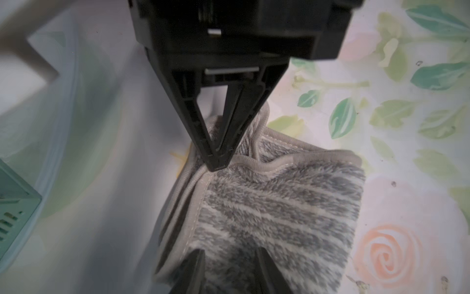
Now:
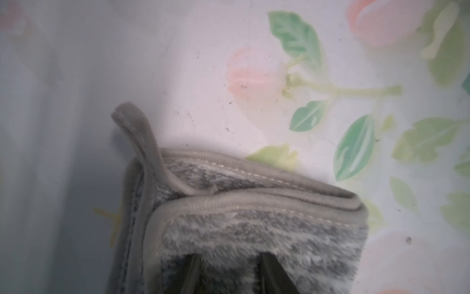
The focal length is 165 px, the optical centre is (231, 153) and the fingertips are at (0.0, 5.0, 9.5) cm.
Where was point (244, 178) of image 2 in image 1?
[272, 142]
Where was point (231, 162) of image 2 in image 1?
[264, 129]
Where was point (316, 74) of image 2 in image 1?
[313, 75]
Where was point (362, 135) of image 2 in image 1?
[346, 110]
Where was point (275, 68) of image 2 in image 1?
[287, 73]
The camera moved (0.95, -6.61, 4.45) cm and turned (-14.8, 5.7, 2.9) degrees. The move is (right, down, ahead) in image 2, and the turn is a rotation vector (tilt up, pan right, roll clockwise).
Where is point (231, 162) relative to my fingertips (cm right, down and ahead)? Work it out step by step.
Match in image 1: (264, 129)
Lens distortion: small
With the camera's turn undone = (264, 129) rotated by (14.8, -5.7, -2.9) degrees = (247, 82)
Parallax in y = 82 − 162 = -80 px
Pixels from centre = 82 − 153 = -71 px
Depth = (focal length × move down − pixels from centre × move ahead) / parallax = (165 × (-6.61) − (-71) × 4.45) / (-80) = (-1090.65 − (-315.95)) / (-80) = -774.7 / (-80) = 9.7 cm
Right of the camera = (x − centre x) × depth / focal length = (231 − 231) × 9.7 / 165 = 0.0 cm
Down from the camera = (y − centre y) × depth / focal length = (162 − 153) × 9.7 / 165 = 0.5 cm
From the fingertips = (right, down, depth) − fingertips = (0.0, 0.5, 9.7) − (0.0, 5.0, 9.5) = (0.0, -4.5, 0.2) cm
Would the fingertips close on that exact spot? no
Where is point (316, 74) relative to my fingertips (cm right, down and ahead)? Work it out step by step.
Match in image 1: (313, 75)
Lens distortion: small, but non-square pixels can throw off triangulation
Depth by eye ≈ 8.9 cm
Right of the camera ≈ 4.6 cm
Down from the camera ≈ -4.0 cm
From the fingertips = (right, down, depth) − fingertips = (4.6, -4.0, 8.9) − (0.0, 5.0, 9.5) = (4.6, -9.0, -0.6) cm
Would the fingertips close on that exact spot? no
